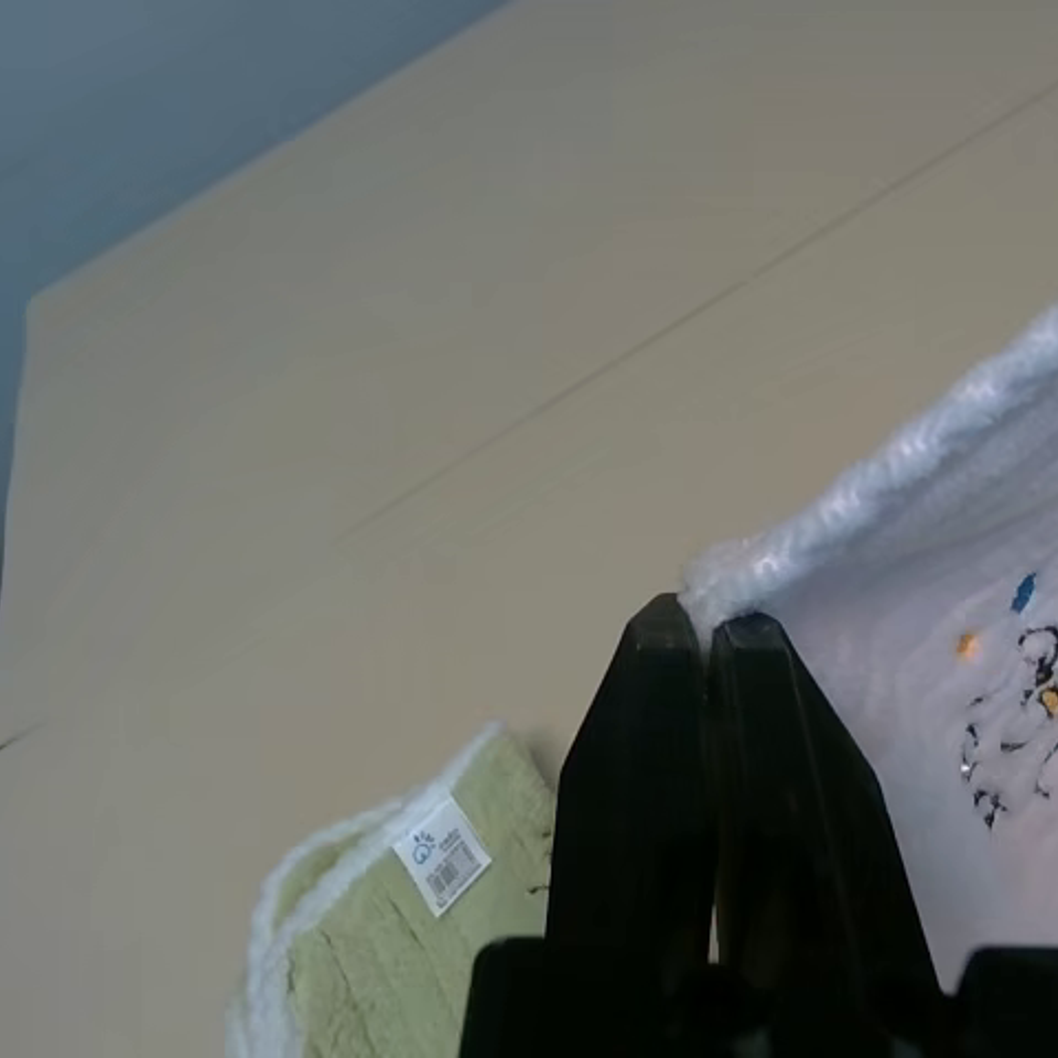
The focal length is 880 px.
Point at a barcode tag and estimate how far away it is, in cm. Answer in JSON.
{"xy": [444, 854], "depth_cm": 27.8}
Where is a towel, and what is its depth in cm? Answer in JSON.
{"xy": [375, 915], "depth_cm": 27.5}
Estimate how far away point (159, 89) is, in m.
1.01
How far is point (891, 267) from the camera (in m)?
0.43
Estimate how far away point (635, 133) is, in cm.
60.7
